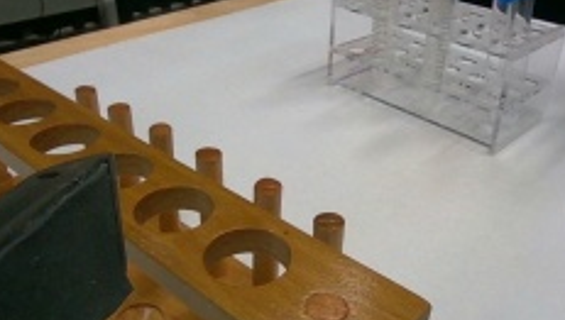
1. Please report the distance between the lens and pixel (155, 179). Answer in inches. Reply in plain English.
In this image, the depth of pixel (155, 179) is roughly 6.7 inches.
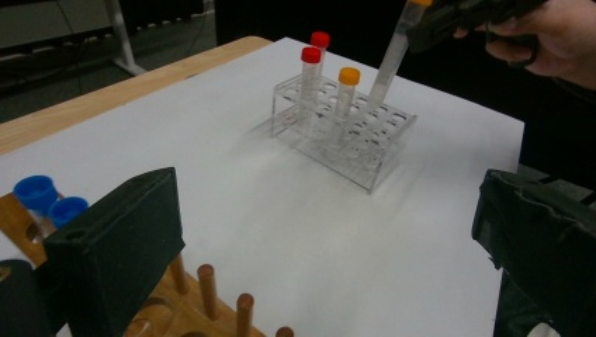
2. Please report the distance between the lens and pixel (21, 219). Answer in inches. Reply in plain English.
In this image, the depth of pixel (21, 219) is roughly 7.2 inches.
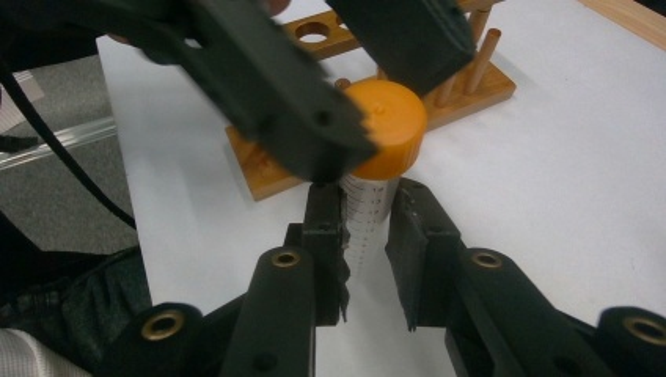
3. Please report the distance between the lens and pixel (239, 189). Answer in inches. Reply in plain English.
In this image, the depth of pixel (239, 189) is roughly 10.0 inches.
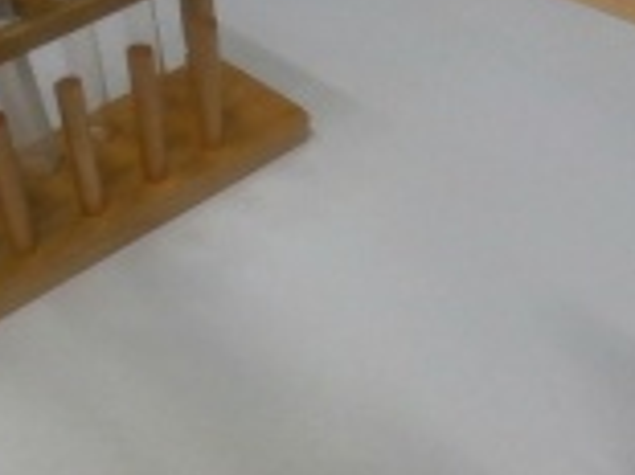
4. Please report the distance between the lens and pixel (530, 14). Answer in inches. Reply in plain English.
In this image, the depth of pixel (530, 14) is roughly 18.5 inches.
